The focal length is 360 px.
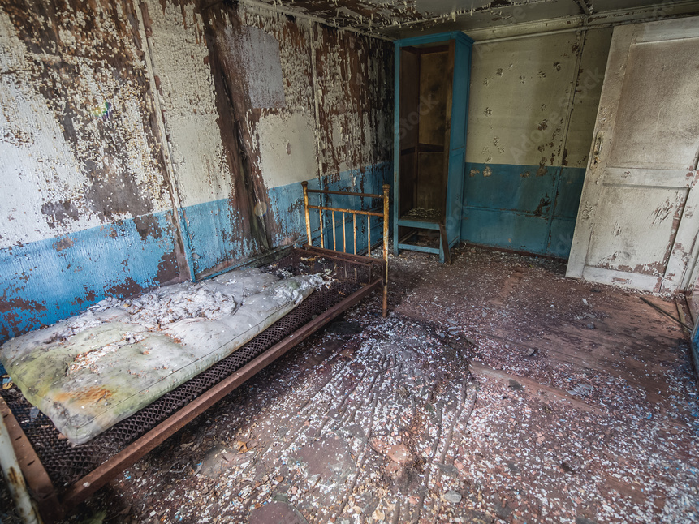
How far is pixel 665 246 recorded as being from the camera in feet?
11.0

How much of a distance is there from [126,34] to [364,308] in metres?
2.59

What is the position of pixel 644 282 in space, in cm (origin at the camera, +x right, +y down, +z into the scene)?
(274, 19, 350)

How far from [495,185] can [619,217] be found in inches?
54.9

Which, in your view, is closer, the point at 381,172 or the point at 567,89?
the point at 567,89

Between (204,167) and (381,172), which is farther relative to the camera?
(381,172)

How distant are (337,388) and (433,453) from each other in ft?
2.24

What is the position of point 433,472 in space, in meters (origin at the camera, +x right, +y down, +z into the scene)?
(0.40, 1.01, 1.75)

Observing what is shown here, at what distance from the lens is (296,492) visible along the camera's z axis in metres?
1.65

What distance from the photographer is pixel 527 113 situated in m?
4.11

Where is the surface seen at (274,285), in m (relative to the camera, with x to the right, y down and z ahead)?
(-0.53, 0.17, 2.53)

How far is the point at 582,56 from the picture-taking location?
147 inches

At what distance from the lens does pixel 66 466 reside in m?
1.30

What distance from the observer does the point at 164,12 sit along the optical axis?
7.30 feet

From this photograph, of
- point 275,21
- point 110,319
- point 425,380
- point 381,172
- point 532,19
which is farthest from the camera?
point 381,172

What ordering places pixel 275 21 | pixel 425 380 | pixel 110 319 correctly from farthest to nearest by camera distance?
pixel 275 21 > pixel 425 380 > pixel 110 319

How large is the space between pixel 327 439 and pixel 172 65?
98.2 inches

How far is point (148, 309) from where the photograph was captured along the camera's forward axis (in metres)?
2.13

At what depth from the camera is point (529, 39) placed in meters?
3.90

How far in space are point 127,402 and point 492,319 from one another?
265cm

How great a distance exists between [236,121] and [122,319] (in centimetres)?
167

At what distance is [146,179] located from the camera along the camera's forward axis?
2288mm

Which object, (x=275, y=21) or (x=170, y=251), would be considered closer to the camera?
(x=170, y=251)
